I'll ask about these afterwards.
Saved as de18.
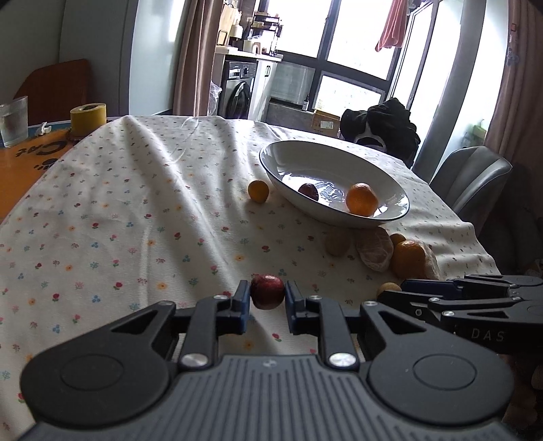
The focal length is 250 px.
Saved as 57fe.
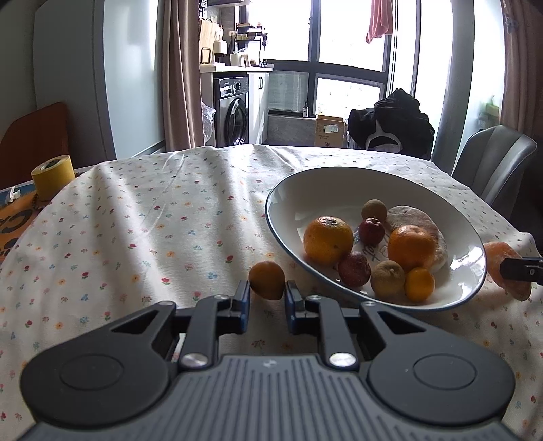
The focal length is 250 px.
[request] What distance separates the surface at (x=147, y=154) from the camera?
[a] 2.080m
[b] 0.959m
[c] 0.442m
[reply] b
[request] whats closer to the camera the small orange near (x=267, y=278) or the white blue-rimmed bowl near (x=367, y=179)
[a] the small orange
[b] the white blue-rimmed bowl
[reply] a
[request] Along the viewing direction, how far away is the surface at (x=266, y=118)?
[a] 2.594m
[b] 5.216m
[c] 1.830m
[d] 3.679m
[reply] a
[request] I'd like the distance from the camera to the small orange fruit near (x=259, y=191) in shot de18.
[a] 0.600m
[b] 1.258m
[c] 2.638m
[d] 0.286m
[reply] d
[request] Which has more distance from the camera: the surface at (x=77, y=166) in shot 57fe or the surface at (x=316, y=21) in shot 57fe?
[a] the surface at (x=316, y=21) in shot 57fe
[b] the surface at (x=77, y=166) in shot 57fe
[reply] a
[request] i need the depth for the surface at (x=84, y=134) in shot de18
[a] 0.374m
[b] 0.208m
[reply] a
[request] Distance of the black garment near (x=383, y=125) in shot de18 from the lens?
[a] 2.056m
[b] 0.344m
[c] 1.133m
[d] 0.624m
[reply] c
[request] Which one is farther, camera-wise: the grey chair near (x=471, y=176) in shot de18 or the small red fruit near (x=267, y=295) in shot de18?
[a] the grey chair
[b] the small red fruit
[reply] a
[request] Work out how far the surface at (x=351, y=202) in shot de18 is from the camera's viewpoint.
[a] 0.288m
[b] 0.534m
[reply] a
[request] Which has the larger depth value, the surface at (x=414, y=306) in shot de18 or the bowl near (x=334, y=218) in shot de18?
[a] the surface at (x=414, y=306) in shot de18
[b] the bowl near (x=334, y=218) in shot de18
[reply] b
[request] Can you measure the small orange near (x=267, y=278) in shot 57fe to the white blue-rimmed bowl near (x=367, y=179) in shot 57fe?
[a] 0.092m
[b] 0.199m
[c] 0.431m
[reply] b
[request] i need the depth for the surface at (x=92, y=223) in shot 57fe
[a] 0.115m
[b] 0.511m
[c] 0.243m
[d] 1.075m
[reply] c
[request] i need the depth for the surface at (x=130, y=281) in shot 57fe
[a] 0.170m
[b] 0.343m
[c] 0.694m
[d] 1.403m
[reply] a
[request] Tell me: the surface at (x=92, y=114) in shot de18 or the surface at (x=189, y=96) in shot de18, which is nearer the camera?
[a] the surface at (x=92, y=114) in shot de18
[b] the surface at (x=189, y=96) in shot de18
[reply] a
